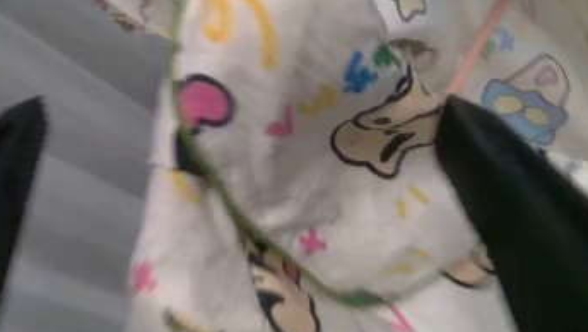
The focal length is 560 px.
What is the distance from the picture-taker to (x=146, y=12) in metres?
0.769

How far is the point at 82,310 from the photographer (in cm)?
133.3

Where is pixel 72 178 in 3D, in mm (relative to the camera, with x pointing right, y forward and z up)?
(-518, 1245, -33)

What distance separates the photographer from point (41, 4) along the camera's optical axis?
3.655 ft

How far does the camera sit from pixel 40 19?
111.6 cm

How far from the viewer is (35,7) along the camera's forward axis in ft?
3.624

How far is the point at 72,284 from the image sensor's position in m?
1.292

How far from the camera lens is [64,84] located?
1189 mm

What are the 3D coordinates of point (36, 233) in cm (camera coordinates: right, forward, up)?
(-58.4, 119.8, -15.7)

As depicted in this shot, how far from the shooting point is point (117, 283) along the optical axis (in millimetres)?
1388

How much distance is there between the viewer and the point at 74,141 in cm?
123.4
